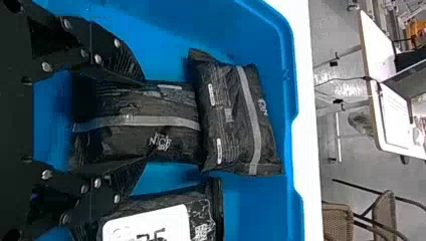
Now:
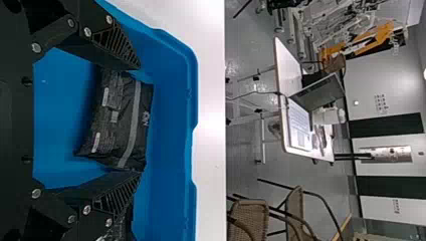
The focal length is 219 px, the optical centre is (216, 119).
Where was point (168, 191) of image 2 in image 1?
[263, 199]
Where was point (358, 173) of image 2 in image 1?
out of view
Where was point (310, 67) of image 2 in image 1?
[395, 48]
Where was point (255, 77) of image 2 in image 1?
[333, 62]
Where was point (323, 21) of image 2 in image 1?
out of view
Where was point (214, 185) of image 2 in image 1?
[307, 190]
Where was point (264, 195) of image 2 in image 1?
[342, 198]
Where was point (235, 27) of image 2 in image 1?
hidden
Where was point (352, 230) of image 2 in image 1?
out of view
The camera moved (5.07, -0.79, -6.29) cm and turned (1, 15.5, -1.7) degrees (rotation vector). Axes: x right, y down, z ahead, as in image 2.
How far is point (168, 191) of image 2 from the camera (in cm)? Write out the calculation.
Same point in image 1: (263, 199)
Lens distortion: small
With the camera's turn undone = (263, 199) rotated by (-1, -15.5, 1.7) degrees = (201, 202)
Shift in x = 201 − 168 = 33 px
Pixels from centre = 201 − 216 = -15 px
Depth = (focal length × move right − pixels from centre × move ahead) / shift = (219 × 5.07 − (-15) × (-6.29)) / 33 = (1110.33 − 94.35) / 33 = 1015.98 / 33 = 30.8 cm
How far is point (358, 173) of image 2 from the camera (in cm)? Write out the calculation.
Same point in image 1: out of view, so can't triangulate
Depth by eye ≈ 869.3 cm
